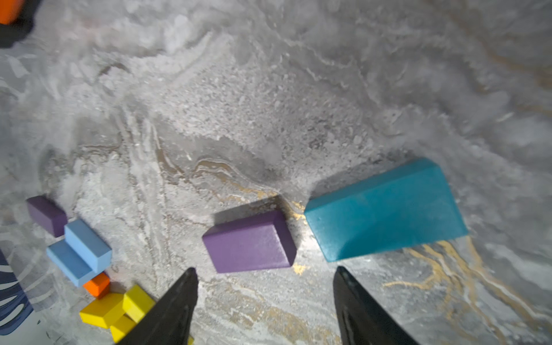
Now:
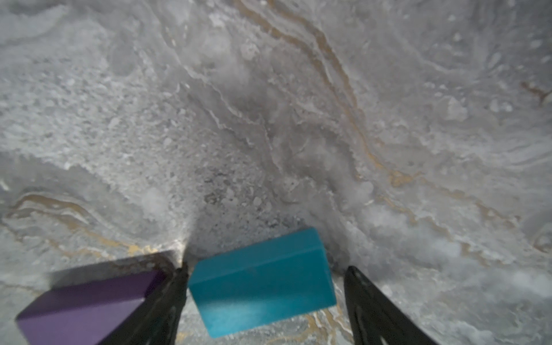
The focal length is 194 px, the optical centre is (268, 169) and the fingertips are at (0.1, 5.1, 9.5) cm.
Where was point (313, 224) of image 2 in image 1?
[425, 154]
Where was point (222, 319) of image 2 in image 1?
[333, 244]
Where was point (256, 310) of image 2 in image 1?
[368, 237]
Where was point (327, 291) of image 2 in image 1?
[451, 220]
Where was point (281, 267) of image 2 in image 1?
[390, 193]
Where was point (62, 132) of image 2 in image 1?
[214, 115]
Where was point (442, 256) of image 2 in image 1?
out of view
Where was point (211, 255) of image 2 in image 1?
[319, 195]
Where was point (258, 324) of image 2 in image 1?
[368, 252]
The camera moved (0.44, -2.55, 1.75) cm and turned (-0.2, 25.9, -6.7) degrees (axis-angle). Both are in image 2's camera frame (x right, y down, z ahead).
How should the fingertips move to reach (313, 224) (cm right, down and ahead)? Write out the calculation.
Same point in image 1: (425, 154)
Lens distortion: small
Without the rotation = (425, 154) rotated by (0.2, -25.9, 6.7) degrees = (314, 167)
Shift in y = 167 − 224 = -57 px
Pixels from centre = 167 − 169 = -2 px
Depth = (focal length × move down − pixels from centre × move ahead) ÷ shift = (194 × (-2.55) − (-2) × 1.75) ÷ (-57) = (-494.7 − (-3.5)) ÷ (-57) = -491.2 ÷ (-57) = 8.6 cm
Right of the camera = (x − centre x) × depth ÷ focal length = (313 − 268) × 8.6 ÷ 194 = 2.0 cm
Down from the camera = (y − centre y) × depth ÷ focal length = (224 − 169) × 8.6 ÷ 194 = 2.4 cm
From the fingertips = (right, down, depth) − fingertips = (2.0, 2.4, 8.6) − (0.1, 5.1, 9.5) = (1.9, -2.7, -0.9) cm
Is that point where the fingertips would close? no
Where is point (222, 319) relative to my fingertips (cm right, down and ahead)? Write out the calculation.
Same point in image 1: (333, 244)
Lens distortion: small
Without the rotation = (333, 244) rotated by (0.2, -25.9, 6.7) degrees = (234, 242)
Shift in y = 242 − 319 = -77 px
Pixels from centre = 242 − 169 = 73 px
Depth = (focal length × move down − pixels from centre × move ahead) ÷ shift = (194 × (-2.55) − 73 × 1.75) ÷ (-77) = (-494.7 − 127.75) ÷ (-77) = -622.45 ÷ (-77) = 8.1 cm
Right of the camera ≈ -1.9 cm
Down from the camera ≈ 5.9 cm
From the fingertips = (right, down, depth) − fingertips = (-1.9, 5.9, 8.1) − (0.1, 5.1, 9.5) = (-2.0, 0.8, -1.4) cm
Is that point where the fingertips would close? yes
